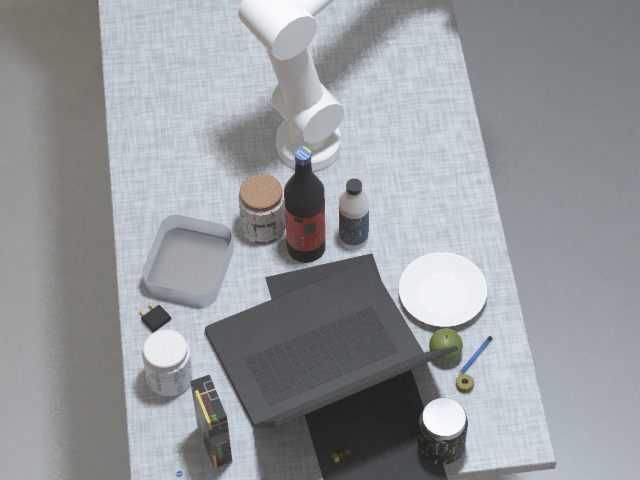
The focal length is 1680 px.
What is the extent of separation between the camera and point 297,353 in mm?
3137

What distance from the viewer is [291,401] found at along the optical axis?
3.080 meters

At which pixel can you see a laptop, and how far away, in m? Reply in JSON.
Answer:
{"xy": [316, 346], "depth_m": 3.145}

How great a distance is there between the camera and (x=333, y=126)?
3325 millimetres

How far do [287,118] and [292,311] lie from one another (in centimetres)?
39.1

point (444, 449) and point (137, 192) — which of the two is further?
point (137, 192)

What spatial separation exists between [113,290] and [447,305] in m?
1.209

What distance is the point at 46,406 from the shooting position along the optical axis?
3.969 m

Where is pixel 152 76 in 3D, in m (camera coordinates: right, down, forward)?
(-0.352, -0.344, 3.538)

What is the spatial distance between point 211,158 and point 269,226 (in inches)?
9.98

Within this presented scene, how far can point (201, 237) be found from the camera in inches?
129.95

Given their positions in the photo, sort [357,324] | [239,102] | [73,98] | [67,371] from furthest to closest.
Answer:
[73,98]
[67,371]
[239,102]
[357,324]

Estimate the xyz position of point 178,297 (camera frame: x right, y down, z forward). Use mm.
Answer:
(-269, 109, 3205)

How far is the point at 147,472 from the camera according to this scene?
9.900 ft

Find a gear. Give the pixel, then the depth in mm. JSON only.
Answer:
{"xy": [464, 380], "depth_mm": 3107}

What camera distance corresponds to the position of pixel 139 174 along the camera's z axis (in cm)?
339.3

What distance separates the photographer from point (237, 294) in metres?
3.228

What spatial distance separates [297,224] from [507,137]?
4.491ft

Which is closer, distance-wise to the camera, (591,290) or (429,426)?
(429,426)
